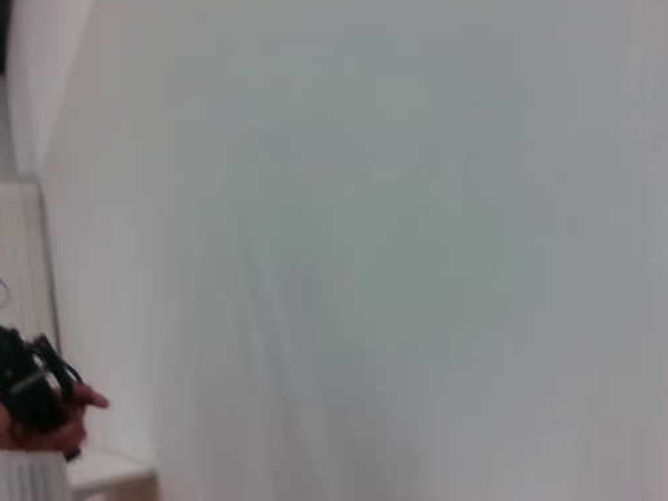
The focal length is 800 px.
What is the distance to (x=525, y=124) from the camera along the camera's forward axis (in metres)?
0.61

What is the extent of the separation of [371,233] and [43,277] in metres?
2.21

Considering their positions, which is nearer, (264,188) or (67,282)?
(264,188)

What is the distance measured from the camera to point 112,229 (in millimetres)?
1719

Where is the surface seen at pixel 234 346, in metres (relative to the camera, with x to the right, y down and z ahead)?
(-0.142, 0.136, 1.156)

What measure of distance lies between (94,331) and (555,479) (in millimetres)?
1496

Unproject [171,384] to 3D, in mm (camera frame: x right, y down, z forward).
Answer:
(-282, 234, 1422)

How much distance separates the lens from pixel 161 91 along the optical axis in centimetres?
136.3

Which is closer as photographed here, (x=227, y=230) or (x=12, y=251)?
(x=227, y=230)

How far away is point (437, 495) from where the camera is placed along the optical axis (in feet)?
2.44

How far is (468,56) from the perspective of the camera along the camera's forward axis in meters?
0.66

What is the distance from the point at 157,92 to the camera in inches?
54.58

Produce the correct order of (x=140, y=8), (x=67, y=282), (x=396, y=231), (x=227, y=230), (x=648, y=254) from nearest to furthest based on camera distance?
(x=648, y=254), (x=396, y=231), (x=227, y=230), (x=140, y=8), (x=67, y=282)

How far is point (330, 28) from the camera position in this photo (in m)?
0.85

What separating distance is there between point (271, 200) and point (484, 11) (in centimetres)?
44.2

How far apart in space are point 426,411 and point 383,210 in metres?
0.20

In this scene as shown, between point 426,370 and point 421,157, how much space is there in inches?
7.68

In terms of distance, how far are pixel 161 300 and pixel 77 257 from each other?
676mm

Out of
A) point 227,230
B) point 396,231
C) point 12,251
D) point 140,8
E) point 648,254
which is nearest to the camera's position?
point 648,254

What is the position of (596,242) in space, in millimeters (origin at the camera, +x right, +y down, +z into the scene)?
(183, -6, 557)

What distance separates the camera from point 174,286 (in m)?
1.38

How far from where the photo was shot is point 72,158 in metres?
2.02

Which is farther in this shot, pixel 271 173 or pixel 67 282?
pixel 67 282
